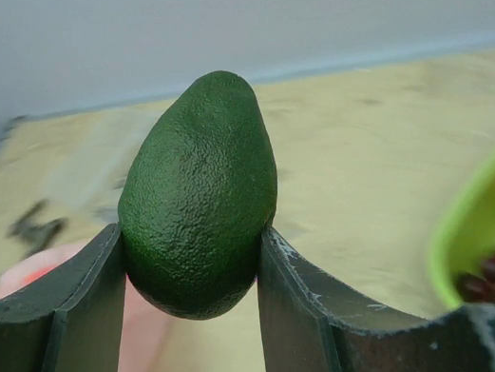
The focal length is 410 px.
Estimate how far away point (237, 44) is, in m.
0.655
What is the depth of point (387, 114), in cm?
53.3
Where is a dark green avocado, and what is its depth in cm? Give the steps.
Position in the image: (199, 194)
Endpoints: (128, 172), (274, 215)
Apparent size = sqrt((274 - 128)^2 + (215 - 172)^2) = 152 px
Actual size: about 5.0 cm
Depth = focal length * actual size / apparent size = 410 * 5.0 / 152 = 13.5 cm
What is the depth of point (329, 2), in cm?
57.0
